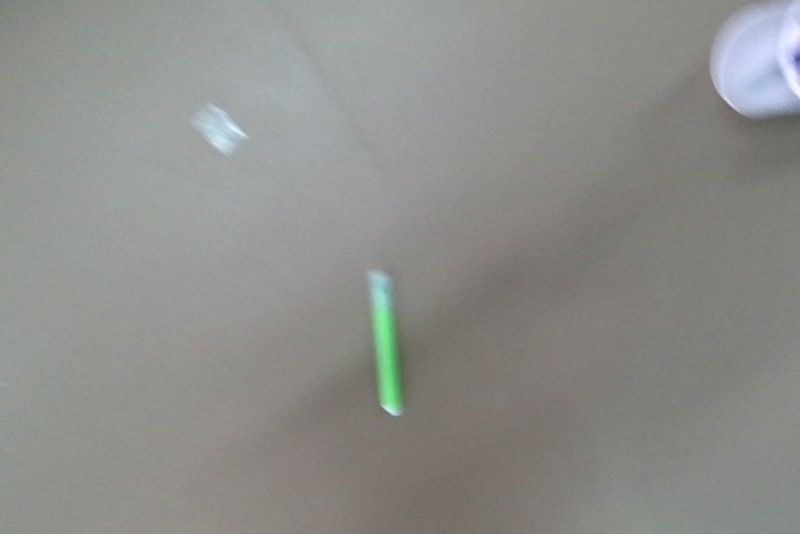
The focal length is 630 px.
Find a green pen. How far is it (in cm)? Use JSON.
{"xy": [380, 283], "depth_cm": 55.5}
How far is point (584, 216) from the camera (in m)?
0.55
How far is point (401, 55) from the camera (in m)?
0.51
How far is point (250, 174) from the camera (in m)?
0.53
